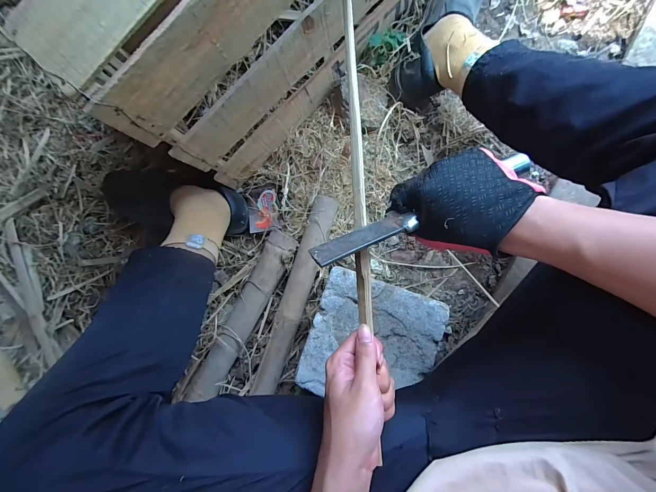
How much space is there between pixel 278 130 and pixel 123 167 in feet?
1.185

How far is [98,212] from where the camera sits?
655mm

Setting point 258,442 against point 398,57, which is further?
point 398,57

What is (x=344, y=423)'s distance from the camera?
25.5 centimetres

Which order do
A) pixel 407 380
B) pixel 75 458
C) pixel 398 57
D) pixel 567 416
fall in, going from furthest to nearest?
pixel 398 57
pixel 407 380
pixel 567 416
pixel 75 458

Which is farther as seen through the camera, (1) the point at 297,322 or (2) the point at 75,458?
(1) the point at 297,322

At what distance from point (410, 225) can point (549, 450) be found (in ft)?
0.776

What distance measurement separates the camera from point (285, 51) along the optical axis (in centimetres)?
39.5

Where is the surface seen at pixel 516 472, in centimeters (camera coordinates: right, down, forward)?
(16.8, 20.1, 26.7)

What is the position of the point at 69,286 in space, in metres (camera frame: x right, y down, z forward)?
(-0.554, 0.087, 0.644)

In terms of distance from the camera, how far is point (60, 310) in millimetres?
632

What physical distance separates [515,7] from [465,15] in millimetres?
176

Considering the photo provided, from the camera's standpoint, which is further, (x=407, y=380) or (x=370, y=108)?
(x=370, y=108)

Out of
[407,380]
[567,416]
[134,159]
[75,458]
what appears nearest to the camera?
[75,458]

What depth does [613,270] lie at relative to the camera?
226 millimetres

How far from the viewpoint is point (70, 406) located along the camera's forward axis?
10.69 inches

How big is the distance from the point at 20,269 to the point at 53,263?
5.5 centimetres

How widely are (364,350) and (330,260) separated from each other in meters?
0.096

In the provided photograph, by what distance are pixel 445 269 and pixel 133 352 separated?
19.40 inches

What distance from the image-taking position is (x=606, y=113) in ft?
1.018

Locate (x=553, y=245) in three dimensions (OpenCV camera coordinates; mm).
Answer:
(184, -1, 246)

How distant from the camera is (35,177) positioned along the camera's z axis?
0.643 metres

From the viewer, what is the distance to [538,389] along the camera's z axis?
1.160ft
